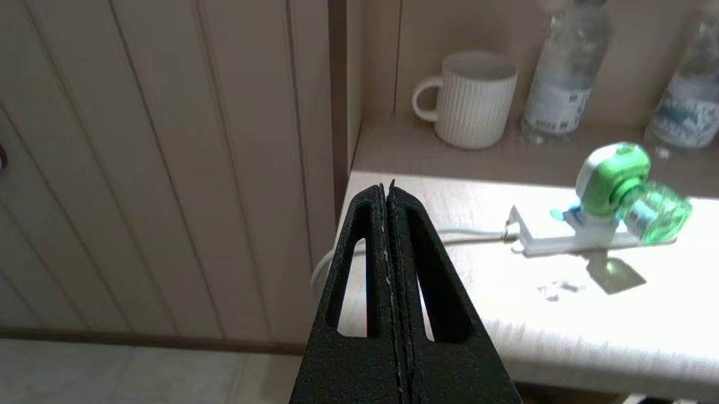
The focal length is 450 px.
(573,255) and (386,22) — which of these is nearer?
(573,255)

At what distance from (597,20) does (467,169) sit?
217 millimetres

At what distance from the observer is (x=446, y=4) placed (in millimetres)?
553

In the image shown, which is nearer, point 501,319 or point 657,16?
point 501,319

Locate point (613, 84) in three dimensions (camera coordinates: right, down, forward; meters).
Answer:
(0.334, -0.155, 0.597)

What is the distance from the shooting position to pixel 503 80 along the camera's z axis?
51.8 cm

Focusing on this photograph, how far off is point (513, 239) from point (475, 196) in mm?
75

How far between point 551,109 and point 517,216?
0.17 metres

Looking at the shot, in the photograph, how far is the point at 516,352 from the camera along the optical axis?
39.6cm

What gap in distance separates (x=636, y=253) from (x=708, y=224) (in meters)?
0.10

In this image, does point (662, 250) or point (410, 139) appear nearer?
point (662, 250)

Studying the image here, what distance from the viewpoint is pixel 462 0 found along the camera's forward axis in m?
0.55

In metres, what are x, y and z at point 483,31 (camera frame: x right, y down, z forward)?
(0.156, -0.215, 0.571)

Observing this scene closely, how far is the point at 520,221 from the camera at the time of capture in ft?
1.51

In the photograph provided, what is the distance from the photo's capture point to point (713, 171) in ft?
1.78

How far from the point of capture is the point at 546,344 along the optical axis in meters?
0.39

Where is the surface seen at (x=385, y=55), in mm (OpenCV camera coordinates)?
(34, -197, 606)

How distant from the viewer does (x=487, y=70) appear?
0.58 metres

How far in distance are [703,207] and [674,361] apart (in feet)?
0.70

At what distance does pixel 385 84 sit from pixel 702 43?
36.5cm

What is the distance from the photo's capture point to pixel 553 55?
0.54 metres
